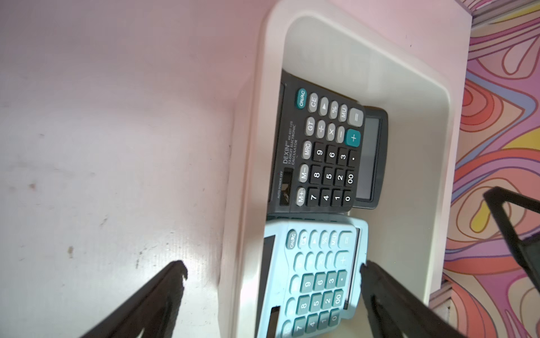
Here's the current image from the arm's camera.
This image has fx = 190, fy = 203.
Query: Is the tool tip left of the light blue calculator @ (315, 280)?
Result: Yes
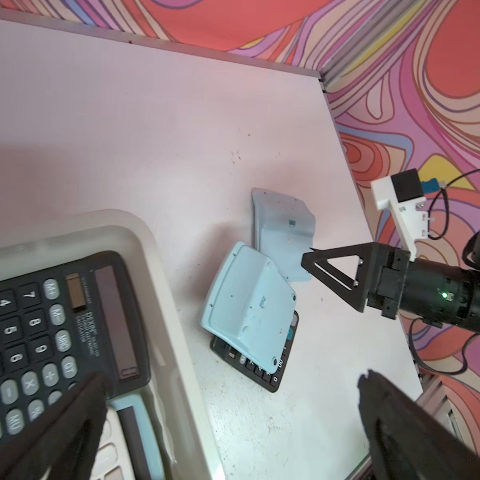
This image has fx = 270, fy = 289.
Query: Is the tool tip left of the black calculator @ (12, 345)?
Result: No
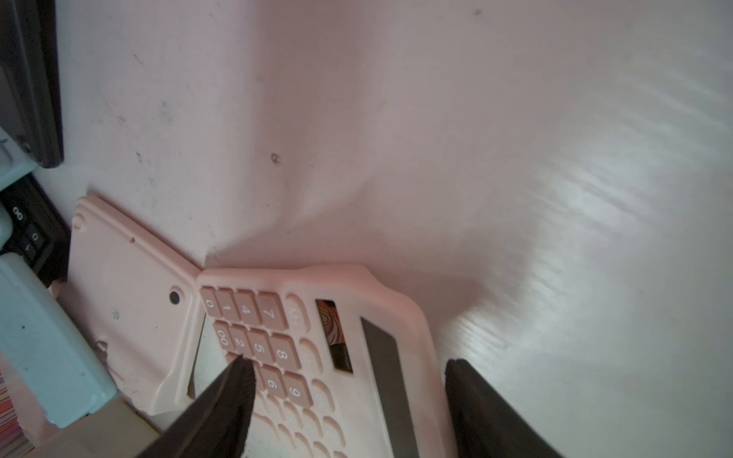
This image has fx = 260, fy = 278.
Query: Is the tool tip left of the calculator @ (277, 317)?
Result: No
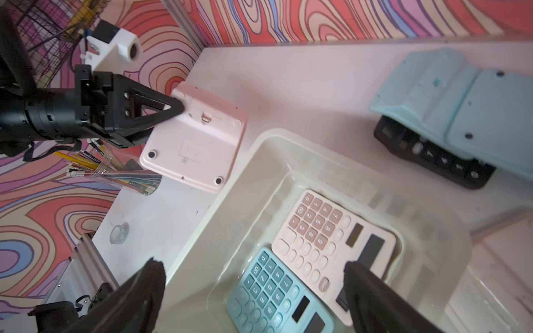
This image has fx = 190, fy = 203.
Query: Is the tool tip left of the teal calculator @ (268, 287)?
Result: Yes
